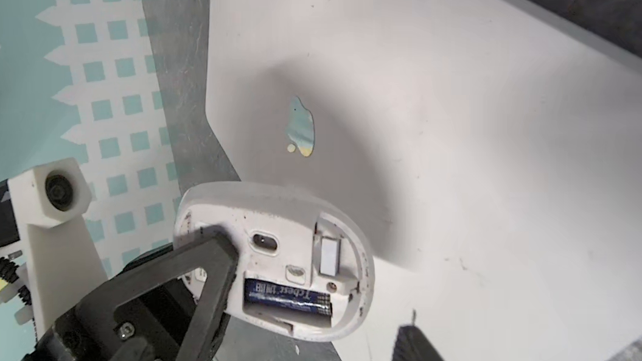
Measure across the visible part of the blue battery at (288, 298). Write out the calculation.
True span ≈ 4.0 cm
Edge pixels: (244, 290), (331, 307)
Apparent span = √((331 - 244)² + (307 - 290)²) = 89 px
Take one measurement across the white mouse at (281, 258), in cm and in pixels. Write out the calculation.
True span ≈ 9.5 cm
Edge pixels: (175, 223), (374, 290)
Apparent span = √((374 - 175)² + (290 - 223)²) = 210 px
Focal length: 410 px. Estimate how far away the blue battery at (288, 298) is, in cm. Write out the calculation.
Distance from the camera = focal length × true span / apparent span = 410 × 4.0 / 89 = 18.4 cm
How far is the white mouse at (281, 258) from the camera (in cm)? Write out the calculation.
Distance from the camera = focal length × true span / apparent span = 410 × 9.5 / 210 = 18.5 cm
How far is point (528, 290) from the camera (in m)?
0.14
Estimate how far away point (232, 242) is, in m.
0.19
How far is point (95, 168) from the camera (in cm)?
66.8
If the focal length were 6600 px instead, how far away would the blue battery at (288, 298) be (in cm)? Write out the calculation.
Distance from the camera = focal length × true span / apparent span = 6600 × 4.0 / 89 = 296.6 cm
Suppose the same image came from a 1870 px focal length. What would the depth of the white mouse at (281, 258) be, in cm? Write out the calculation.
Distance from the camera = focal length × true span / apparent span = 1870 × 9.5 / 210 = 84.6 cm
